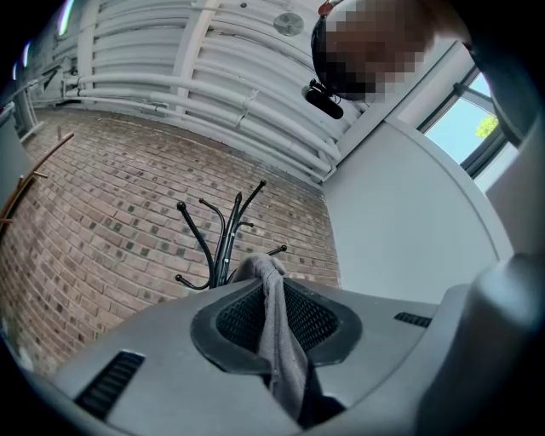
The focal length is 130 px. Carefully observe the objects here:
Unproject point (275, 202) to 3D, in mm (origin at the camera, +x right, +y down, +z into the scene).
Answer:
(26, -122, 1027)

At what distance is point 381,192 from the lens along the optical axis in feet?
2.980

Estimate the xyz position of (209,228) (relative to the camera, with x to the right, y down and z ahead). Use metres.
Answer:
(-0.343, 0.062, 0.657)

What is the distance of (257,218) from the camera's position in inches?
33.85

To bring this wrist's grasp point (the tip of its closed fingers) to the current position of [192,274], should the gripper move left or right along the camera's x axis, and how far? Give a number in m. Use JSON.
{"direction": "left", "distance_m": 0.375}

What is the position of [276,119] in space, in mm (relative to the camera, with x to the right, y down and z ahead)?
(33, -802, 905)

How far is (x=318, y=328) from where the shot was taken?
0.054 m

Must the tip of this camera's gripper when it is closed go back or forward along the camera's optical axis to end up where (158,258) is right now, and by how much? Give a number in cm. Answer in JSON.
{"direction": "forward", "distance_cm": 35.0}

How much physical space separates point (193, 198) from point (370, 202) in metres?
1.376

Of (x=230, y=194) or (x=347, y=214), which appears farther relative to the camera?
(x=347, y=214)

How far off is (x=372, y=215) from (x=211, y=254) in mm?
1219

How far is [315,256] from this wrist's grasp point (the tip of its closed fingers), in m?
0.924

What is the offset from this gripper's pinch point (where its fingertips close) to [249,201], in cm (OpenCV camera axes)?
(-9.0, -11.0, 33.8)

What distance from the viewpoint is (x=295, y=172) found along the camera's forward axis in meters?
1.416

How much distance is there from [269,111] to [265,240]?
999mm

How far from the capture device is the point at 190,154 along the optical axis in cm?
84.5

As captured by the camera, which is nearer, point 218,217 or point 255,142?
point 218,217

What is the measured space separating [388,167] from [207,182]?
1.520 m

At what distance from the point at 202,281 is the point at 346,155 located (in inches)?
68.94

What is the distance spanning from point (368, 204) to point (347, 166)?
0.596m

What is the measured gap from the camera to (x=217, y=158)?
96.3cm

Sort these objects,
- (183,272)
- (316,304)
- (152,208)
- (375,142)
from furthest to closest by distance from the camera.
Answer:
1. (375,142)
2. (152,208)
3. (183,272)
4. (316,304)

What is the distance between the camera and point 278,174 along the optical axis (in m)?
1.258

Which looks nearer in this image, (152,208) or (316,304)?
(316,304)

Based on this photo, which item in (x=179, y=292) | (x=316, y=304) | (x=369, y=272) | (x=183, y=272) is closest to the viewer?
(x=316, y=304)

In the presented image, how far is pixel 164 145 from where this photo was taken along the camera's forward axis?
76.1 centimetres

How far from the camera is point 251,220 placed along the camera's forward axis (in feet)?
2.706
